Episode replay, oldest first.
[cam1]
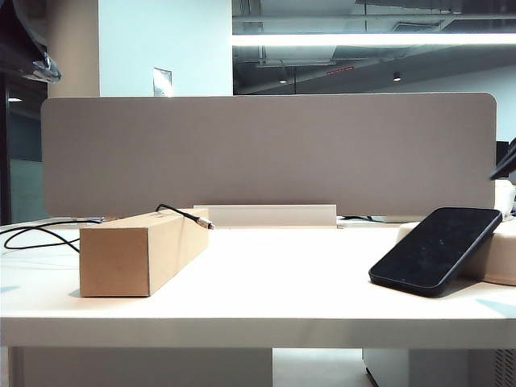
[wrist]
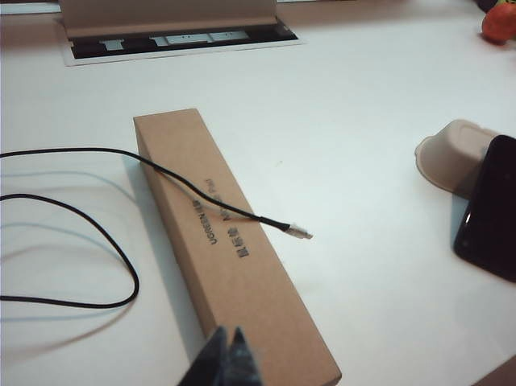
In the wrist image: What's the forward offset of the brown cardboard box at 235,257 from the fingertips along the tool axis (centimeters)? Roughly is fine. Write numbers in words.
sixteen centimetres
